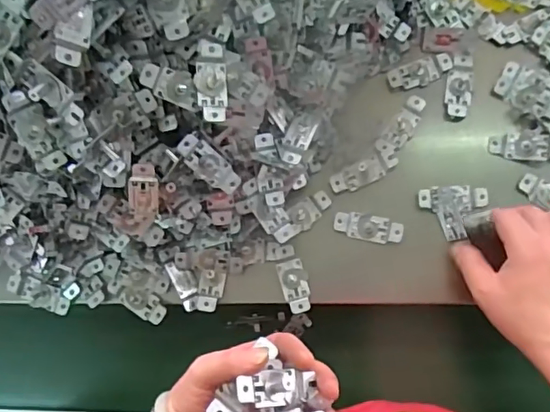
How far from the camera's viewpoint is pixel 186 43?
0.44 m

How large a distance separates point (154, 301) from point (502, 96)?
1.303 ft

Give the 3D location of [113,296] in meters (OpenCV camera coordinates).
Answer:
(-0.163, 0.091, 0.525)

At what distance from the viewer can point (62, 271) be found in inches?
20.90

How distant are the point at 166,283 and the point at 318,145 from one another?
205 millimetres

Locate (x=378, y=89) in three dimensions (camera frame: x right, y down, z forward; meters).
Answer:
(0.104, -0.117, 0.526)

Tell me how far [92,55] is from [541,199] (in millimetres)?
418

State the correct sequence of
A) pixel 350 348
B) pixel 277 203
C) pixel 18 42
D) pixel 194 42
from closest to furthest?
pixel 18 42
pixel 194 42
pixel 277 203
pixel 350 348

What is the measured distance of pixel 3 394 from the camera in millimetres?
970

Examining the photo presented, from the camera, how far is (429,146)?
20.01 inches

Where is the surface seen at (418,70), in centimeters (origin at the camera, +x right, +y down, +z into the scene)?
(14.2, -13.4, 51.8)

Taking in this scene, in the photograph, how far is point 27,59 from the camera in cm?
39.3

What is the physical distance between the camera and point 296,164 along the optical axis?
47.8 cm

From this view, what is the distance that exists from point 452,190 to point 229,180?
0.21 meters

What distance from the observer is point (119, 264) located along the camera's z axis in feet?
1.72

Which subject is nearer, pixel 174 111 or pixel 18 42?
pixel 18 42

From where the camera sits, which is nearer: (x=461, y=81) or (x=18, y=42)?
(x=18, y=42)

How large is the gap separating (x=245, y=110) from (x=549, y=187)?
0.30 m

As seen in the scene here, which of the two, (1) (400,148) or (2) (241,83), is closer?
(2) (241,83)

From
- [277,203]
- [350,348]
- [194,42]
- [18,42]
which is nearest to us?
[18,42]

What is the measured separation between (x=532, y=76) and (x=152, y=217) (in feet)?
1.27

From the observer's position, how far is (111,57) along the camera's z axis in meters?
0.41

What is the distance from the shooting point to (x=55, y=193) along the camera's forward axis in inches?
18.20
